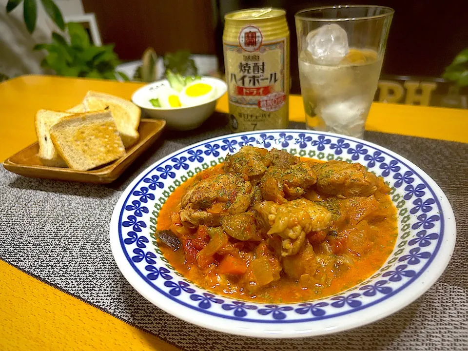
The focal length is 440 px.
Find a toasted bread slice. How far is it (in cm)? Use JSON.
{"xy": [87, 140], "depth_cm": 43.7}
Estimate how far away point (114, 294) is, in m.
0.309
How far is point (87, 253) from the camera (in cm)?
34.5
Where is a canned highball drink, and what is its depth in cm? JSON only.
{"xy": [257, 68], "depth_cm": 43.4}
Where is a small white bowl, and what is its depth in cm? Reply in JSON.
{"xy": [178, 112], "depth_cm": 49.2}
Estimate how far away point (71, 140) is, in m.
0.432
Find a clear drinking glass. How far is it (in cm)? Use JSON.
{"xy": [341, 64], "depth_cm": 42.7}
